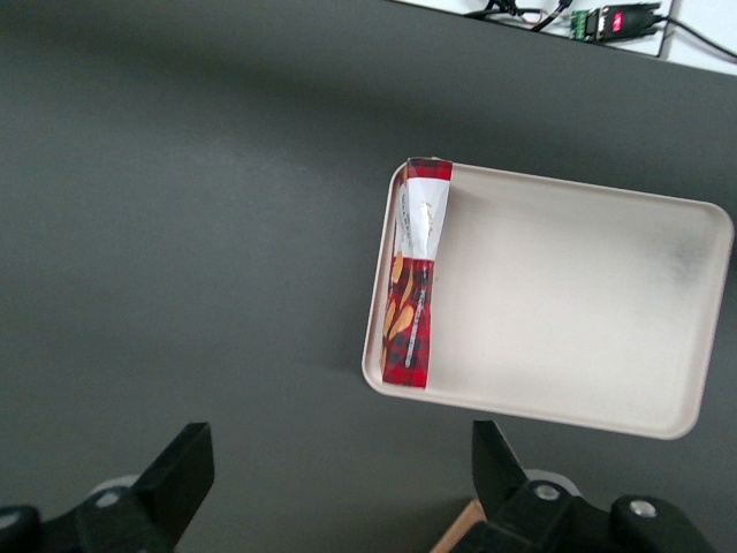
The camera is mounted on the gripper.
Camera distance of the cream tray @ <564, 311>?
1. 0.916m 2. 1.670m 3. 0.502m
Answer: 3.
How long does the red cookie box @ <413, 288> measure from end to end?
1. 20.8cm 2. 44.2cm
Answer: 1.
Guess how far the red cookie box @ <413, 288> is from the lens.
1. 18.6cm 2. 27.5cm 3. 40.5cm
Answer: 3.
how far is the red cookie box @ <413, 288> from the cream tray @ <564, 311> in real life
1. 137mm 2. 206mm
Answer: 2.
